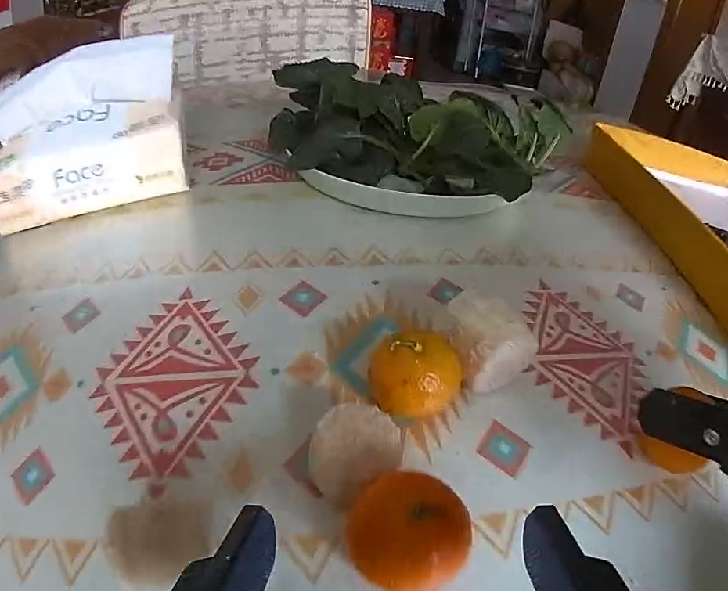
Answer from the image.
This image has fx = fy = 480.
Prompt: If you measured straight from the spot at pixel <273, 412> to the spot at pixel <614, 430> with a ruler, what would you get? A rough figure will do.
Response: 0.14 m

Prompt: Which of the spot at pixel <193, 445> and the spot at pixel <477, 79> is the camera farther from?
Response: the spot at pixel <477, 79>

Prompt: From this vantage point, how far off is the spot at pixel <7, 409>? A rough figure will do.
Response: 0.17 m

